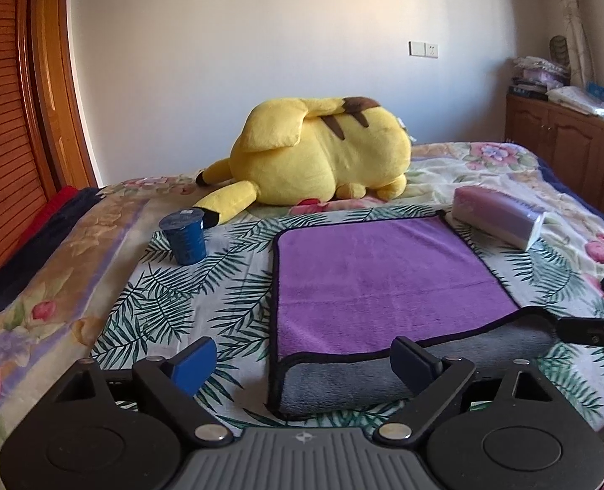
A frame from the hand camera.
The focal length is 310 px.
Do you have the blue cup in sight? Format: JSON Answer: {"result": true}
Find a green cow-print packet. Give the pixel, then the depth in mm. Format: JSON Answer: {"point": null, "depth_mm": null}
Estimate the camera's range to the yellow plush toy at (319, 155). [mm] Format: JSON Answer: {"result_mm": 582}
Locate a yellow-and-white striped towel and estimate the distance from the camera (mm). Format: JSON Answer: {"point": null, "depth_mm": null}
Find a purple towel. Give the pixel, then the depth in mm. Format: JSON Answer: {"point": [382, 276], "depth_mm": 359}
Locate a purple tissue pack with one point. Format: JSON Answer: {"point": [499, 222]}
